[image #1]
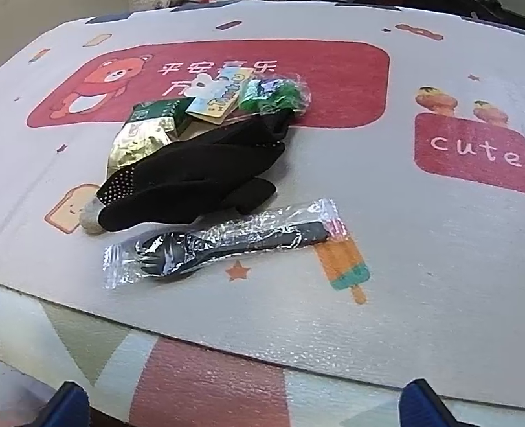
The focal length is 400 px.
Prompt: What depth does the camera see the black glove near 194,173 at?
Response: 22.4 cm

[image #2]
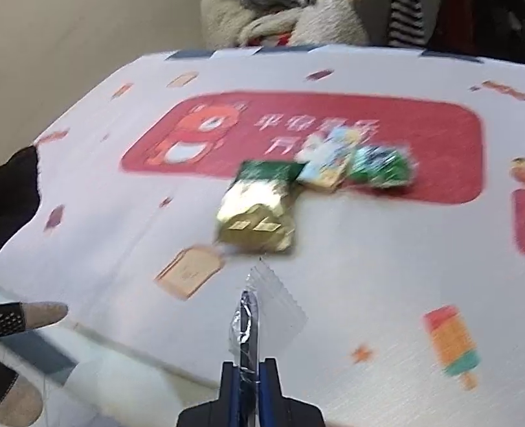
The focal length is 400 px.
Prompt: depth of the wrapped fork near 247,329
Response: 12.9 cm

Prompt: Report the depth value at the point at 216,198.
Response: 34.8 cm

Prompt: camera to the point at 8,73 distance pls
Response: 99.1 cm

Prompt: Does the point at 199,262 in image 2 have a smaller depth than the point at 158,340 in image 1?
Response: No

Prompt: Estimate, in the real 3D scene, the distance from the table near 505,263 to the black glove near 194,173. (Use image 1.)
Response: 18.1 cm

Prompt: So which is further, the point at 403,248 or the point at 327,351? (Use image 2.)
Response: The point at 403,248

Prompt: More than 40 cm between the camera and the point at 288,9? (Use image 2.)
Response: Yes

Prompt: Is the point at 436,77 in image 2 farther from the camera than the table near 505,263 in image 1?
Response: Yes

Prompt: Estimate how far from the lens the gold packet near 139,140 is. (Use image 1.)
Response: 27.3 cm

